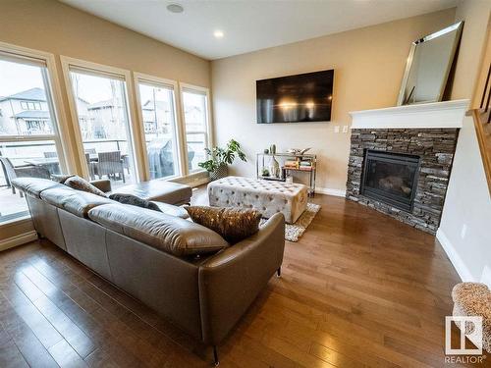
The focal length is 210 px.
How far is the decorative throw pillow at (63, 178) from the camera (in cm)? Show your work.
Edge pixels: (50, 175), (74, 175)
Physical span ~ 25.9 cm
Span in pixels = 74 - 50 = 24 px
Depth = focal length * physical span / span in pixels = 210 * 25.9 / 24 = 226.6 cm
